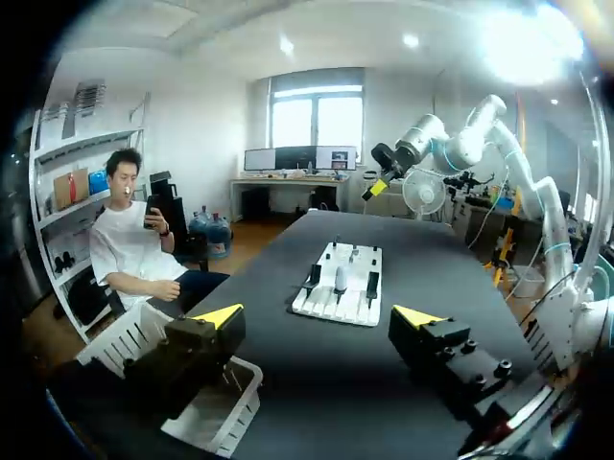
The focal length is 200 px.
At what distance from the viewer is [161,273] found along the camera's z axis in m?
0.707

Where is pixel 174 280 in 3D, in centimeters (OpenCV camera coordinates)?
(-64.6, 20.9, 73.8)

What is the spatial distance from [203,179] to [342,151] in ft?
6.269

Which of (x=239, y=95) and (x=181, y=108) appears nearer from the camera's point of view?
(x=181, y=108)

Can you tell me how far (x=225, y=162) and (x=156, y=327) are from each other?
2969 mm

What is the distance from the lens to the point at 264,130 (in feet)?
9.998

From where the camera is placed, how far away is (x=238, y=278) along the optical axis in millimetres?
443

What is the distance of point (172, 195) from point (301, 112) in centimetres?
234.1

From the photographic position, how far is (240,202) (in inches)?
124.33

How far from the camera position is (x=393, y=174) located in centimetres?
46.9

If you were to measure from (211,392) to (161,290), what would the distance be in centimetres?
65.6

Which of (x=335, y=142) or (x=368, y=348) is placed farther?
(x=335, y=142)

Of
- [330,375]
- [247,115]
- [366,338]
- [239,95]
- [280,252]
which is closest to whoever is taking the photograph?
[330,375]

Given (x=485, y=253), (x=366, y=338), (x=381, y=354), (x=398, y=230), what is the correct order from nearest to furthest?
(x=381, y=354) < (x=366, y=338) < (x=398, y=230) < (x=485, y=253)

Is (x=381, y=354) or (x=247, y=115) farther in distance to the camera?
(x=247, y=115)

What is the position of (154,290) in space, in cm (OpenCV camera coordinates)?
(-65.2, 22.9, 60.1)

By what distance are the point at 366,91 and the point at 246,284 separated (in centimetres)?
309.8

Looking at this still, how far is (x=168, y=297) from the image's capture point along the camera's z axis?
0.626m

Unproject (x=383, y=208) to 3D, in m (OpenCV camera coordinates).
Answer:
(0.913, -0.354, 2.630)

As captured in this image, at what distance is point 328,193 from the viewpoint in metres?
2.466

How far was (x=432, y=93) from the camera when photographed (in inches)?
80.06

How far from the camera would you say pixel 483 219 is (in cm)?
124.4

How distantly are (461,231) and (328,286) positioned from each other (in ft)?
5.325
